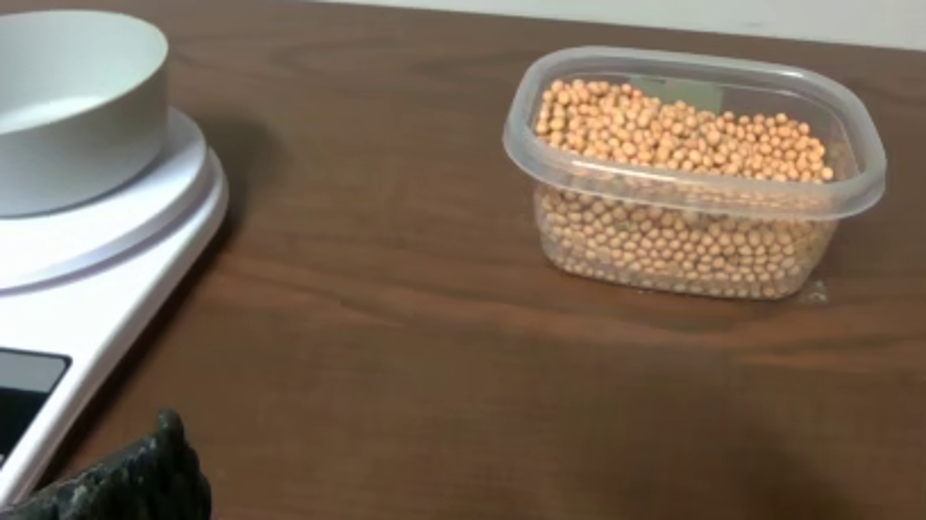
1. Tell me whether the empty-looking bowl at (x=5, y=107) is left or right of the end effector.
Left
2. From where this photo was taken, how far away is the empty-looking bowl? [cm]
35.1 cm
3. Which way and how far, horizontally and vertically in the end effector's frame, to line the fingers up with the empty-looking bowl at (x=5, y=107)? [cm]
Left 26.4 cm, down 2.6 cm
